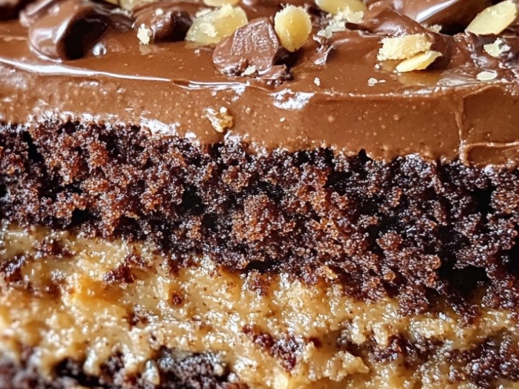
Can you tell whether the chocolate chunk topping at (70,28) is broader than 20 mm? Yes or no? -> no
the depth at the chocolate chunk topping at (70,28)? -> 188 mm
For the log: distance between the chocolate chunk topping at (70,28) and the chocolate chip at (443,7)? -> 53 mm
